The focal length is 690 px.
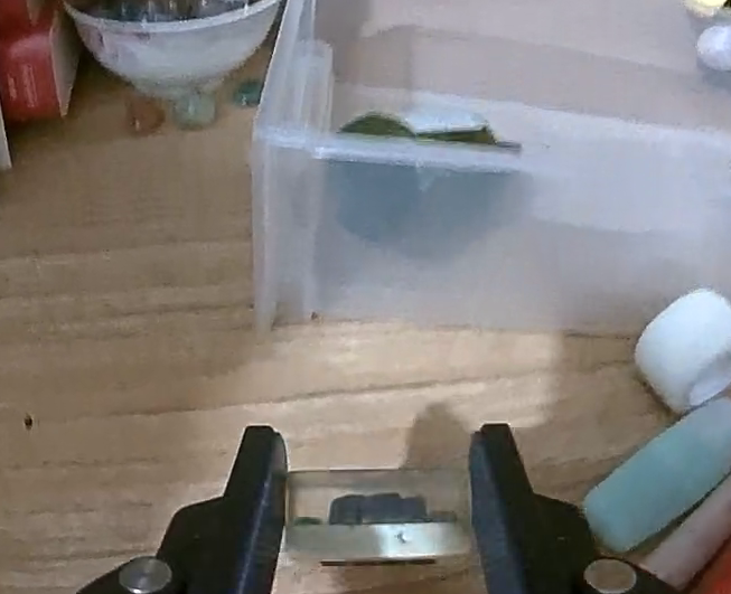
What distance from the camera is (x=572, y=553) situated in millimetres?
83

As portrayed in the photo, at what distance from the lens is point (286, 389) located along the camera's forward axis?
21.0 centimetres

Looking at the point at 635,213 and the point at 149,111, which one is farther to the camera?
the point at 149,111

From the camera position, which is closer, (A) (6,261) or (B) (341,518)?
(B) (341,518)

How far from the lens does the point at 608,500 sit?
0.598 feet

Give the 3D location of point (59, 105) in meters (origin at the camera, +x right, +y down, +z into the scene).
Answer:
(-0.131, -0.080, 0.264)

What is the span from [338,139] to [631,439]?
0.436 feet

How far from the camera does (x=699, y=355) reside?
19.6cm

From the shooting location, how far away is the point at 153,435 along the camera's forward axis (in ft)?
0.634

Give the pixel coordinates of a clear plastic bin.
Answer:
[603,245]

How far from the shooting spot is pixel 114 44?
0.855 feet

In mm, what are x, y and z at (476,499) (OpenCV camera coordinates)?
(18, 34, 109)

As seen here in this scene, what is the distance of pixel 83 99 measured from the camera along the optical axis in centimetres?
30.2

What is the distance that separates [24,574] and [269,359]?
0.332 ft

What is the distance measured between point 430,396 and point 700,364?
0.283ft

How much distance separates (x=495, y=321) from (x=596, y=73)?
169 mm

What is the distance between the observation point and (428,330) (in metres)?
0.232

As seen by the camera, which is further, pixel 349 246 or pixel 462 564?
pixel 349 246
